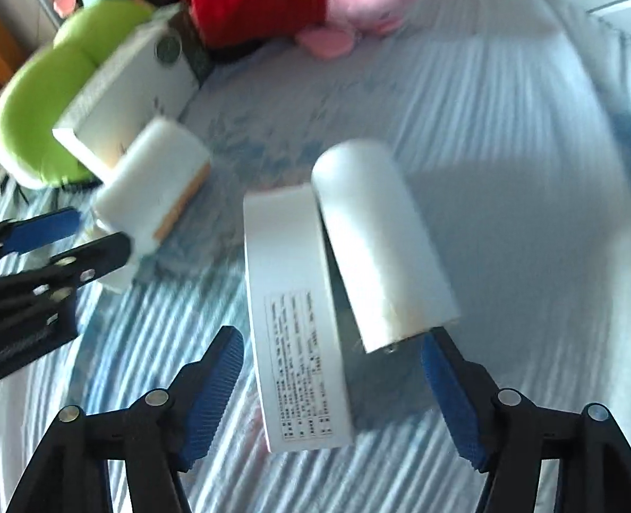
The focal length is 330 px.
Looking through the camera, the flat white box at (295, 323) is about 160 mm away.
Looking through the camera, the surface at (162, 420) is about 72 mm away.
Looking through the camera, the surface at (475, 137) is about 216 mm away.
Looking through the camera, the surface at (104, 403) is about 181 mm away.
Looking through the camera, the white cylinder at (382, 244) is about 148 mm away.
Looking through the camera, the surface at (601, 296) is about 164 mm away.
